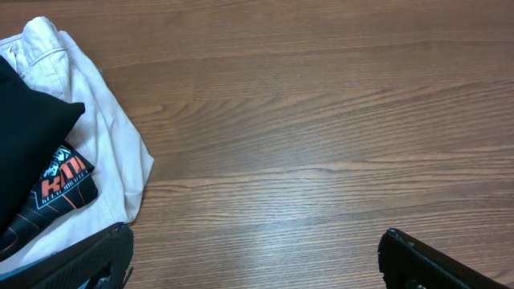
Query: How far is it from the fingertips to the black garment @ x=32, y=136?
Result: 24.5 cm.
Query: How far is it from the fingertips to the cream garment @ x=105, y=129?
Result: 30.2 cm.
